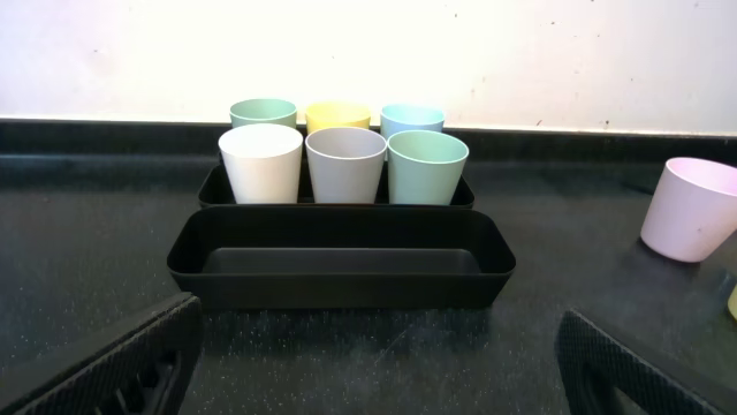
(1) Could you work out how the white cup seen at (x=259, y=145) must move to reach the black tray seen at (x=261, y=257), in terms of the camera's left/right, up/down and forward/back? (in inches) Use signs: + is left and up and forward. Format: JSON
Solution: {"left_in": -0.4, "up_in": -4.1, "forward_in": -1.3}
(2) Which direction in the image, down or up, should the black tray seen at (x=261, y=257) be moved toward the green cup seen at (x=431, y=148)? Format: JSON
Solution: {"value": "up"}
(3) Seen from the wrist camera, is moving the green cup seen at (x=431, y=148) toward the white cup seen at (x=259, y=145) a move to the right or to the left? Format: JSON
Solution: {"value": "left"}
